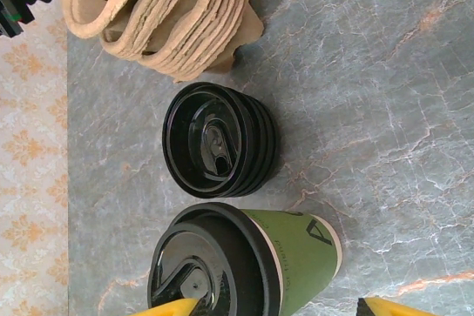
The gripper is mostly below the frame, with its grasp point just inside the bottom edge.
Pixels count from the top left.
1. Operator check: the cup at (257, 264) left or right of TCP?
left
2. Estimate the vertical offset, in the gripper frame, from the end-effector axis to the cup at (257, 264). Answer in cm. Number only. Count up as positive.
-3.8
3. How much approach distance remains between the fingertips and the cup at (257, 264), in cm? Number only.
6.7
